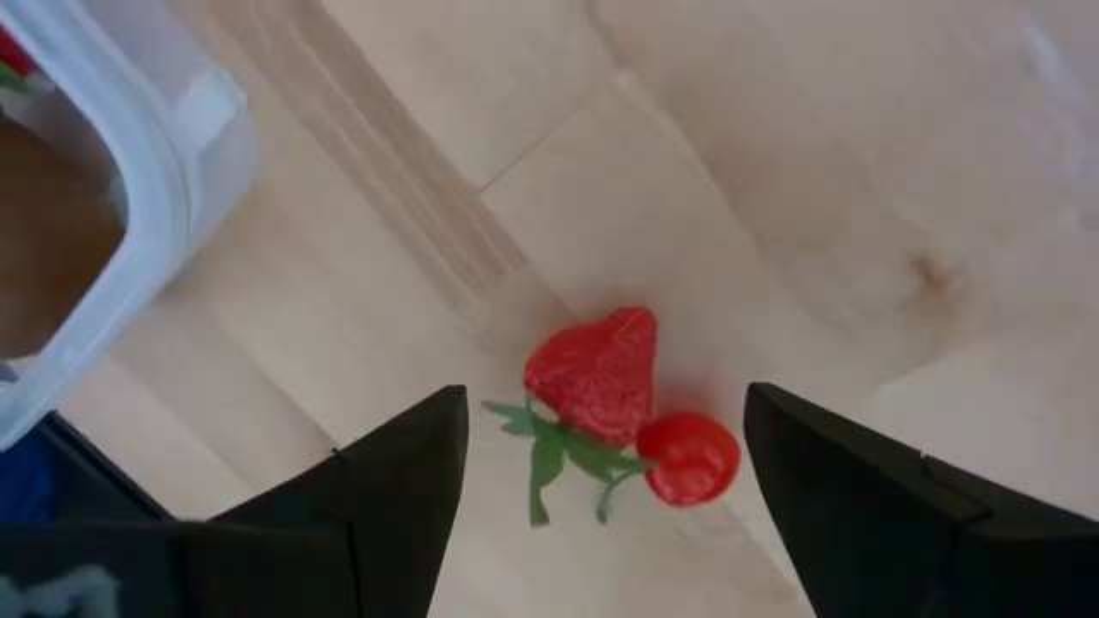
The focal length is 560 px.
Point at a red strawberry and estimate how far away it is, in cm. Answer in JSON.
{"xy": [595, 373], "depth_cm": 12.9}
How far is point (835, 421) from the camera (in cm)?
8.7
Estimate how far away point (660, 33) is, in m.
0.122
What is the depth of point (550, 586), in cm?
20.3
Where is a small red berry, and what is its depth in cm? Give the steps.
Location: (689, 455)
Opposite edges: (676, 413), (704, 501)
Apparent span = √((704 − 676)² + (501 − 413)²) = 92 px
Physical span ≈ 2.3 cm
Distance = focal length × physical span / apparent span = 560 × 2.3 / 92 = 14.0 cm
